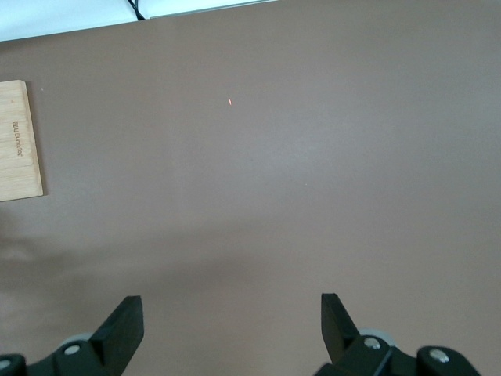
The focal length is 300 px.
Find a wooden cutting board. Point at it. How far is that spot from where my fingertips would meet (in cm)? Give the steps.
Where the fingertips would meet: pixel (232, 299), depth ~ 16.4 cm
Wooden cutting board: pixel (19, 170), depth ~ 60.7 cm
Ahead = object depth - fingertip depth = 60.7 - 16.4 = 44.3 cm
Right of the fingertips ~ -46.0 cm
Down from the fingertips ~ -9.8 cm
Straight-line distance = sqrt(ahead**2 + right**2 + down**2) = sqrt(44.3**2 + (-46.0)**2 + (-9.8)**2) = 64.6 cm
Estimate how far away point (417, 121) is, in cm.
61.8
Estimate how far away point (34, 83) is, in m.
0.62
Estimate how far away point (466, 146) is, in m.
0.62
